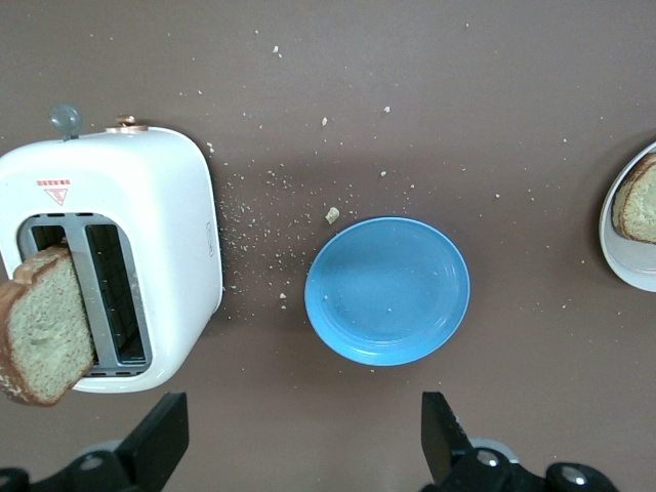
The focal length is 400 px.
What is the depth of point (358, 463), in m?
0.601
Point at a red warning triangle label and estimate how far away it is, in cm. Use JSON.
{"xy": [57, 194], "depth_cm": 29.1}
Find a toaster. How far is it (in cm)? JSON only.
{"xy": [124, 192], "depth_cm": 29.5}
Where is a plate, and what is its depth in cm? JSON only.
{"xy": [387, 282], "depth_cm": 48.8}
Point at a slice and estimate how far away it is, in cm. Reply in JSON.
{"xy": [46, 345], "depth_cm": 29.4}
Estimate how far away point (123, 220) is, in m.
0.300
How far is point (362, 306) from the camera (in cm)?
50.0
